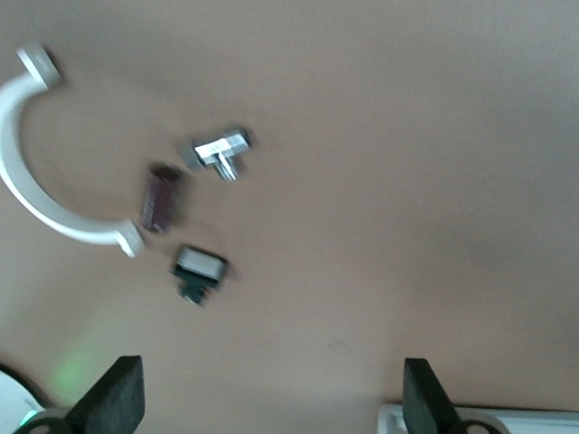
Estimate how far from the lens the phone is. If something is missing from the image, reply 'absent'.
absent

